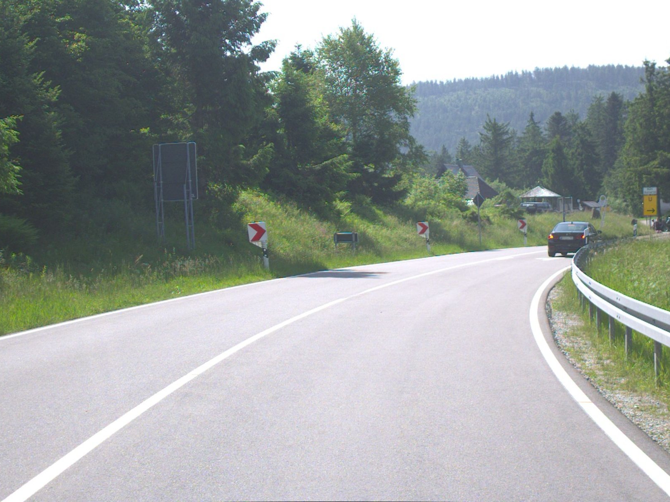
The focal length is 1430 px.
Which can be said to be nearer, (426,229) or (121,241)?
(121,241)

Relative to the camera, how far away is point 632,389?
13722 mm

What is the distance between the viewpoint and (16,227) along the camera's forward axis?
34.5 m

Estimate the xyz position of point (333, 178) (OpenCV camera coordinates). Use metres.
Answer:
(-0.09, -3.14, 62.51)

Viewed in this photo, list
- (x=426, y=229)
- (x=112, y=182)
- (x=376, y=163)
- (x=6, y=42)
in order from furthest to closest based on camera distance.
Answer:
(x=376, y=163), (x=426, y=229), (x=112, y=182), (x=6, y=42)

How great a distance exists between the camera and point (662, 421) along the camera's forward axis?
38.1ft

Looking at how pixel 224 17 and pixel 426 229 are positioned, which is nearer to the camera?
pixel 224 17

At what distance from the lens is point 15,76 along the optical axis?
36.5 meters

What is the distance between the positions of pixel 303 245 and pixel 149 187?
7.92 metres

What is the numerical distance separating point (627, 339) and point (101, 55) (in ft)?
87.0

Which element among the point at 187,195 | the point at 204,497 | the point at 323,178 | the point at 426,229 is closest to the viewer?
the point at 204,497

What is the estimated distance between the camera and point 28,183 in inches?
1187

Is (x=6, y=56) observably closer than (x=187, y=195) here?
Yes

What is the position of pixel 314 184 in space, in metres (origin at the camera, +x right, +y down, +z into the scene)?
(-0.86, -2.81, 60.95)

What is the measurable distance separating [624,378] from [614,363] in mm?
1572

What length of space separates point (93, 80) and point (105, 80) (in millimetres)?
1805

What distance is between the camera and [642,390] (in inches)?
534

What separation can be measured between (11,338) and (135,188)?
2507cm

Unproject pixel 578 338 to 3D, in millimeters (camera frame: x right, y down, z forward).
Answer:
(3281, 1171, 19321)

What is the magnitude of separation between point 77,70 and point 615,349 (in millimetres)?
26797

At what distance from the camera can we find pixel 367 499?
7961 millimetres

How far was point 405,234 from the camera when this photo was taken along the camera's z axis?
65744mm

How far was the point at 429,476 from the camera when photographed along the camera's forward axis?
28.7ft
